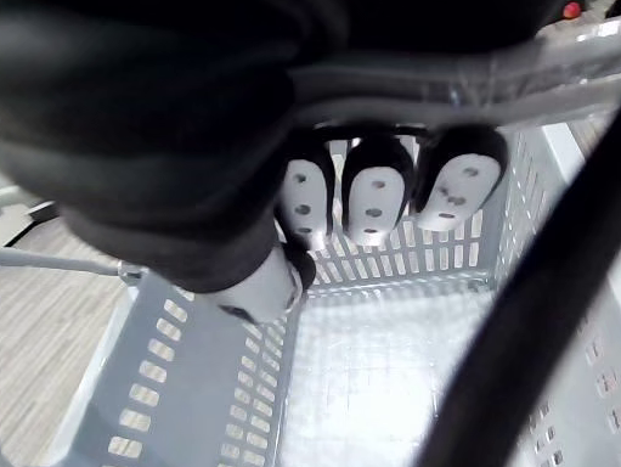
Input: I want to know how far the basket handle at 495,62 is from the point at 509,74. Report lengths in centimeters. Reply in plain English.
Output: Straight-line distance, the basket handle at 495,62 to the point at 509,74: 0.3 cm.
Input: I want to know how far the point at 491,388 is from the point at 195,290. Report lengths in centimeters. Reply in plain English.
Output: Straight-line distance, the point at 491,388 to the point at 195,290: 6.0 cm.
Input: I want to know how far the point at 153,288 is from the point at 354,336. Report lengths in centimeters. Reply in plain English.
Output: Straight-line distance, the point at 153,288 to the point at 354,336: 20.4 cm.
Input: I want to know how far the point at 332,46 is from the point at 154,305. Report lengths in centimeters. Reply in plain English.
Output: Straight-line distance, the point at 332,46 to the point at 154,305: 20.2 cm.
Input: For this image, determine the depth of the point at 153,288. Report lengths in centimeters. Answer in a sentence.
Output: The point at 153,288 is at a depth of 22.4 cm.
